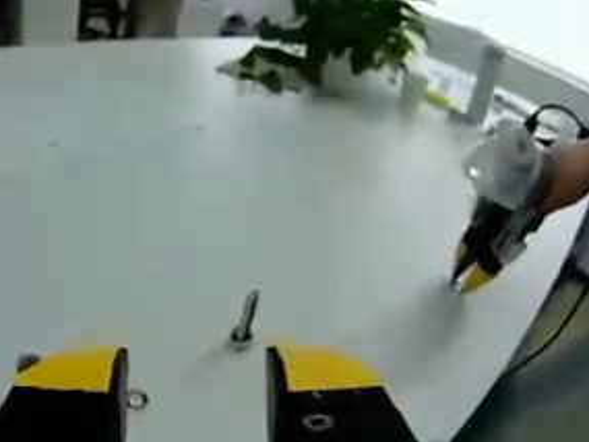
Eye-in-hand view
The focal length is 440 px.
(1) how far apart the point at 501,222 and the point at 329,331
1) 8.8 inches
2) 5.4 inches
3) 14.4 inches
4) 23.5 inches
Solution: 1
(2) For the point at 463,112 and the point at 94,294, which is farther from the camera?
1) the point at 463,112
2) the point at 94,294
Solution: 1
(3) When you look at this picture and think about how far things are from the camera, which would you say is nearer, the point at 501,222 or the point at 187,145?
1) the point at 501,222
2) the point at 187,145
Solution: 1
